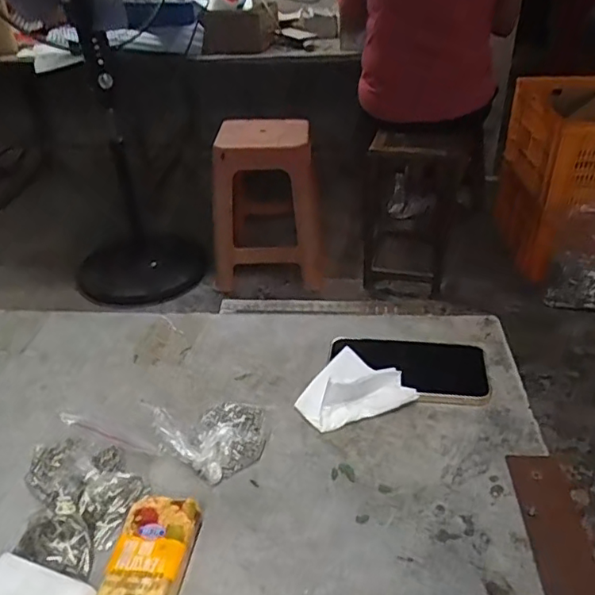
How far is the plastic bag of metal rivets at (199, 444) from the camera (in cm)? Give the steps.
Endpoints: (155, 434), (267, 436)
Real size ~ 9.1 cm
Size in pixels = sqrt((267 - 155)**2 + (436 - 434)**2) = 112 px
Focal length ~ 560 px
Distance from the camera = focal length * real size / size in pixels = 560 * 9.1 / 112 = 45.5 cm
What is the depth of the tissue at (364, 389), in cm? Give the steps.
Endpoints: (321, 433), (387, 368)
Real size ~ 8.1 cm
Size in pixels = sqrt((387 - 321)**2 + (433 - 368)**2) = 93 px
Distance from the camera = focal length * real size / size in pixels = 560 * 8.1 / 93 = 48.8 cm
